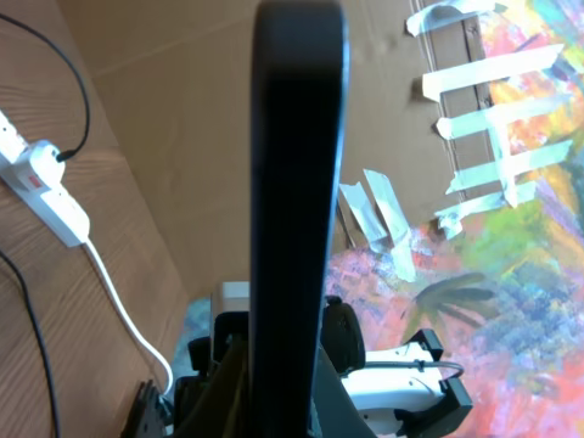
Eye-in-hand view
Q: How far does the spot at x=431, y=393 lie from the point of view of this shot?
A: About 0.439 m from the camera.
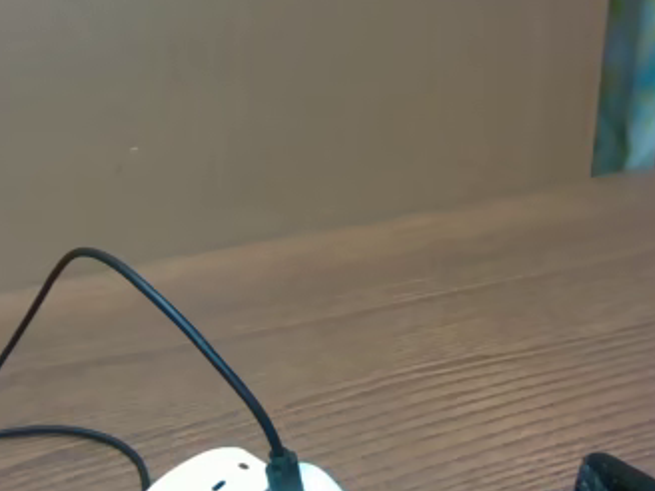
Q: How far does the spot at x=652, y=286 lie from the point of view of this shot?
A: About 0.497 m from the camera.
